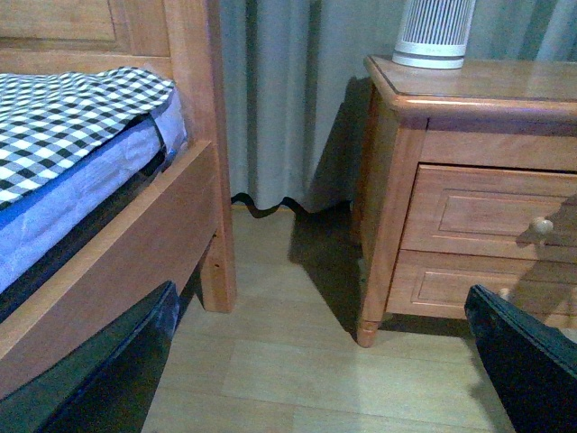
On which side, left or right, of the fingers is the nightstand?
Right.
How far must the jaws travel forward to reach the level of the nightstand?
38 cm.
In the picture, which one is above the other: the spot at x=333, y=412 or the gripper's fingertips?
The gripper's fingertips.
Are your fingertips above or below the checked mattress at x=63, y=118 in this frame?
Below.
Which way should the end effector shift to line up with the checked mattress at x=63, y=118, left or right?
Left.
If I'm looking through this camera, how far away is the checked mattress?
33 cm.
